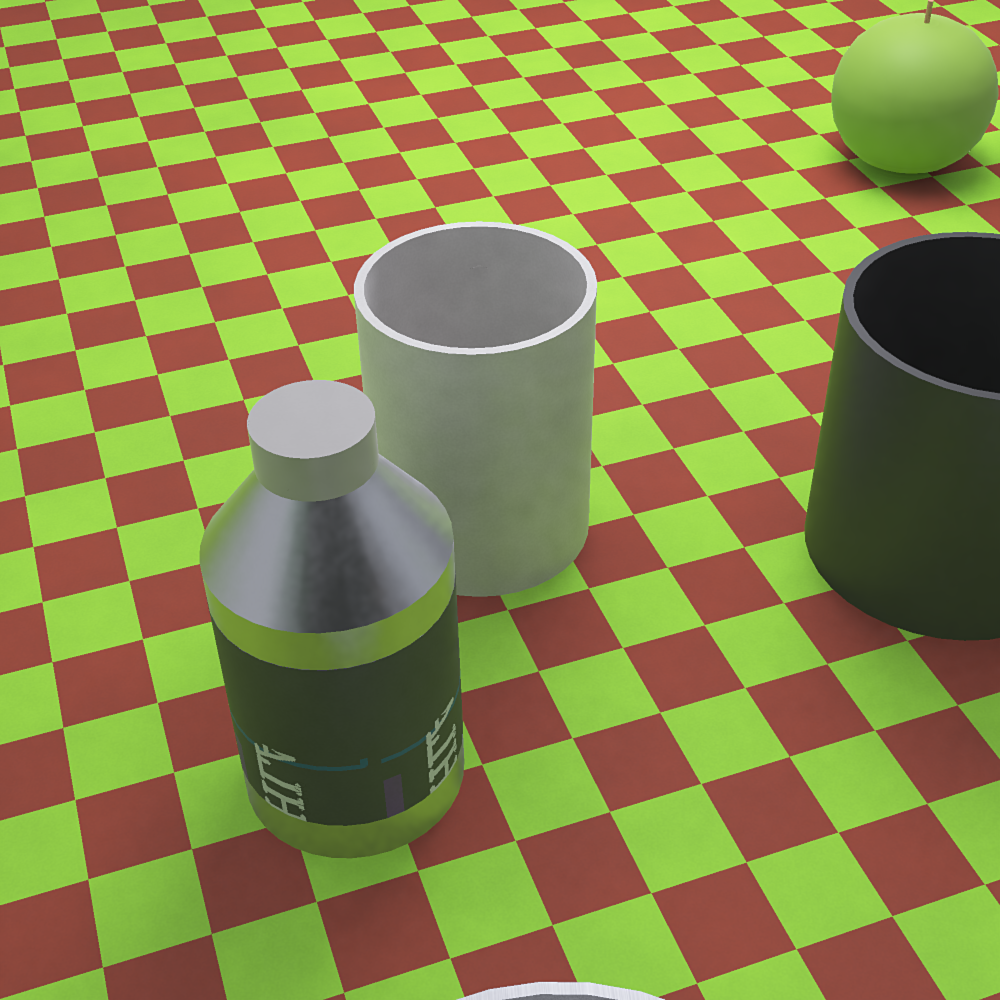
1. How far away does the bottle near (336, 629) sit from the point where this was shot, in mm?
342 millimetres.
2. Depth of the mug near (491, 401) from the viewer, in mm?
425 millimetres.
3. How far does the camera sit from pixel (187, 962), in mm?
377 millimetres.
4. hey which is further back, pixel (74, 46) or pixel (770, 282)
Pixel (74, 46).
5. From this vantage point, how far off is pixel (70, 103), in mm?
757 millimetres.
